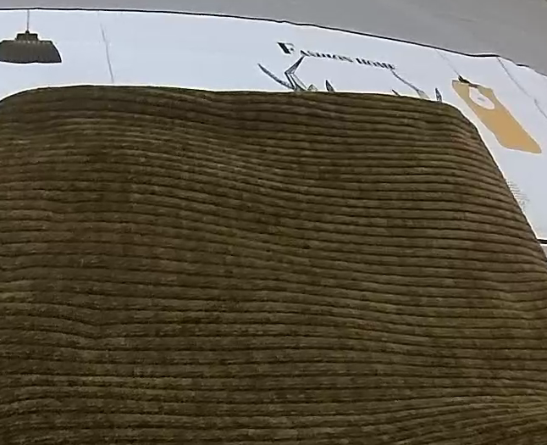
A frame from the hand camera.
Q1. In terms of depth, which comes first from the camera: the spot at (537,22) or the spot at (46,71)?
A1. the spot at (46,71)

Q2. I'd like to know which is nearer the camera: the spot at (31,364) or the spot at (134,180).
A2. the spot at (31,364)

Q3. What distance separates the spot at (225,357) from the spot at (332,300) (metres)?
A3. 0.066 m

